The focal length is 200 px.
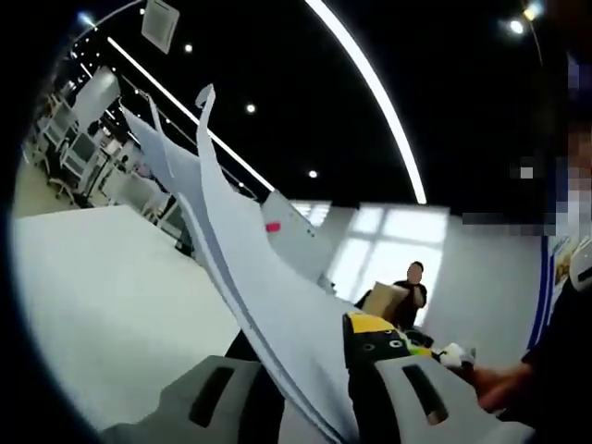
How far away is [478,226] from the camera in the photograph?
82.49 inches

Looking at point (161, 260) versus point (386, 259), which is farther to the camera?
point (386, 259)

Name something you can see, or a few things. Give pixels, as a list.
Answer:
- table (102, 305)
- white printing papers (268, 296)

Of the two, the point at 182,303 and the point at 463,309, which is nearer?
the point at 182,303

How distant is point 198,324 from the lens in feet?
0.744

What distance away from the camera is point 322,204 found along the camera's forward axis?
170.21 inches

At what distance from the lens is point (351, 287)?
2.818 m

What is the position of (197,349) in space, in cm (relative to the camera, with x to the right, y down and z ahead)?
(-13.5, 14.7, 16.2)

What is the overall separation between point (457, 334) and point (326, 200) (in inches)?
143.06

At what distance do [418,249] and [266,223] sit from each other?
2.270 metres

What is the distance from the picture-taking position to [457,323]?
1638 millimetres

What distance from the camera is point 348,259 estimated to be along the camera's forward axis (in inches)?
124.17

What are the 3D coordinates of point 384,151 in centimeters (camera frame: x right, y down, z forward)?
(107.7, -108.2, 266.4)

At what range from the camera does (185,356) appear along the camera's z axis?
133 millimetres

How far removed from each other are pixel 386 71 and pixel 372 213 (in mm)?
2412

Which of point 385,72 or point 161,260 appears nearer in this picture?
point 161,260

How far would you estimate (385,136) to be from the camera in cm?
241.5

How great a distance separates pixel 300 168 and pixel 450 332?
383.9 cm
